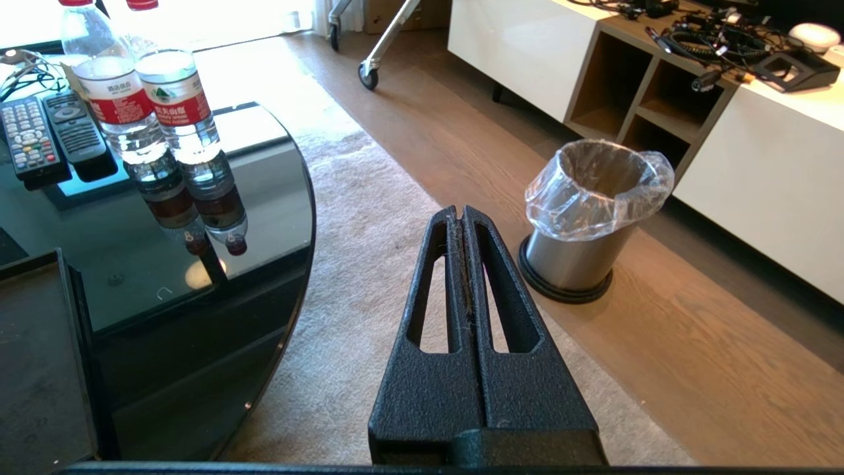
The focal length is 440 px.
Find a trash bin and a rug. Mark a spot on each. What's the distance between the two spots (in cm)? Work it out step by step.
Trash bin: pixel (578, 205), depth ≈ 78.8 cm
Rug: pixel (306, 426), depth ≈ 78.5 cm
Offset across the image ≈ 63.4 cm
Depth offset = 78.8 - 78.5 = 0.3 cm
Distance = sqrt(offset across the image^2 + depth offset^2) = sqrt(63.4^2 + 0.3^2) = 63.4 cm
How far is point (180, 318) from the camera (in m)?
0.379
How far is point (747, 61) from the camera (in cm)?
91.8
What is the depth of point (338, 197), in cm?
119.6
